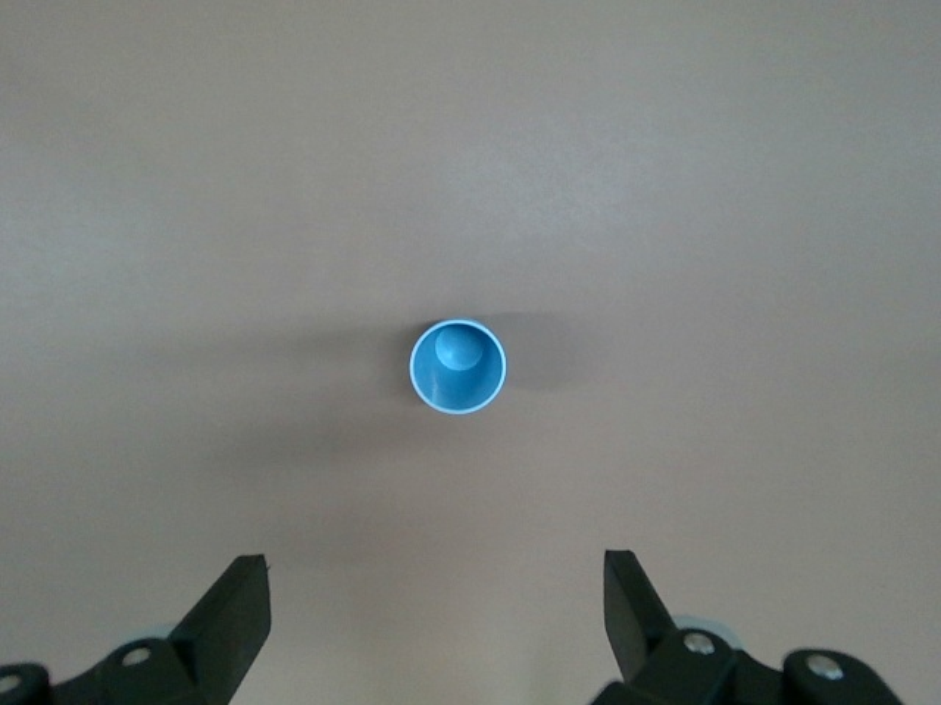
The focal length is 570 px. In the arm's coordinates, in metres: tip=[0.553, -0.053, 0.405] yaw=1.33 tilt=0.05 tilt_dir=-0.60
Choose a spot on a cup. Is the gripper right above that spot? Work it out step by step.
Cup: pixel (459, 359)
Going straight down, the gripper lands at: (466, 350)
Gap right in the picture ≈ -0.007 m
Gap up in the picture ≈ -0.009 m
Picture right, in the arm's axes = (cos(yaw), sin(yaw)) = (cos(1.33), sin(1.33)) = (0.238, 0.971)
Picture up, in the arm's axes = (-sin(yaw), cos(yaw)) = (-0.971, 0.238)
Move = gap right × picture right + gap up × picture up = -0.007 × (0.238, 0.971) + (-0.009) × (-0.971, 0.238) = (0.007, -0.009) m
Goal = tip + move = (0.553, -0.053) + (0.007, -0.009) = (0.560, -0.062) m
Length of the move = √(0.007² + (-0.009)²) = 0.011 m
Lined up (within 0.02 m)? 0.011 < 0.02, so yes
